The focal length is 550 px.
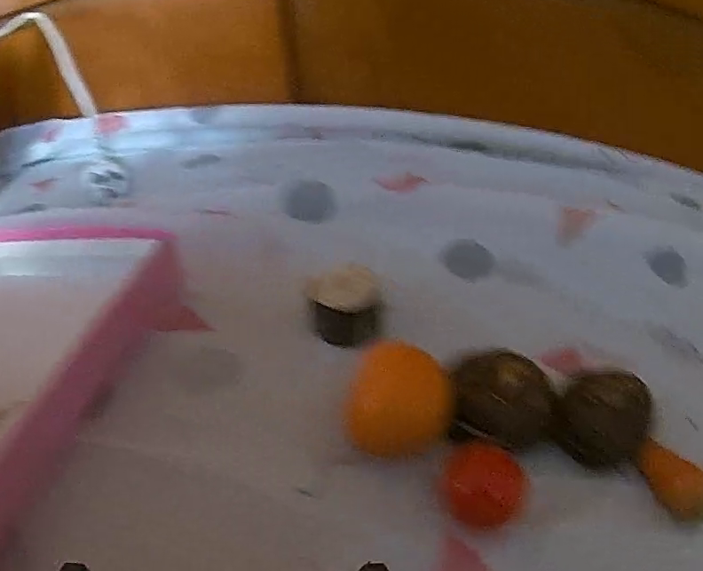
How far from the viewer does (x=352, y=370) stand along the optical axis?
228 mm

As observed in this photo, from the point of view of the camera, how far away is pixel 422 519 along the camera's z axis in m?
0.17

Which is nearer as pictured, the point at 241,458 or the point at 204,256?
the point at 241,458

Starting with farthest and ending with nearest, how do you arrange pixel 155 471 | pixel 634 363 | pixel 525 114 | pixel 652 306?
pixel 525 114, pixel 652 306, pixel 634 363, pixel 155 471

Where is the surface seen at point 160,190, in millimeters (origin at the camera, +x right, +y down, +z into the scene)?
(-134, -73, 379)

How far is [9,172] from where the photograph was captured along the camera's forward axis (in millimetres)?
453

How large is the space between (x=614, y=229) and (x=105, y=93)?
17.37 inches

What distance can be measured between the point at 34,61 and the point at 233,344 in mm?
416

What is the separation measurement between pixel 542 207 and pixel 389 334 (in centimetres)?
13.9

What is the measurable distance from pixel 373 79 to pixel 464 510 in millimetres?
377

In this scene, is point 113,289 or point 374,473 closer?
point 374,473

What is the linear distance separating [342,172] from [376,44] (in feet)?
0.44

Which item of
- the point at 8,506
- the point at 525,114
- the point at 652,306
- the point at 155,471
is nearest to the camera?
the point at 8,506

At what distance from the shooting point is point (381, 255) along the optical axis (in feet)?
1.00

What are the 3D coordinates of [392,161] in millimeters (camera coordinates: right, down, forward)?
(33, -93, 401)

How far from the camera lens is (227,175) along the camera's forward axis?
1.280 ft

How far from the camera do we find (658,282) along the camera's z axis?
0.30 metres

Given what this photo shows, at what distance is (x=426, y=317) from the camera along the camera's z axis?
26.2 centimetres

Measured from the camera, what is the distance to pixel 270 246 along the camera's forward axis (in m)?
0.30

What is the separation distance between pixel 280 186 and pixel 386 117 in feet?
0.50

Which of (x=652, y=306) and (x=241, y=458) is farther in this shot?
(x=652, y=306)

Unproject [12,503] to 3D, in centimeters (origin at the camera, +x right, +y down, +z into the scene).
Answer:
(-11.1, 6.9, 14.5)

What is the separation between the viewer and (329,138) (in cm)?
44.8
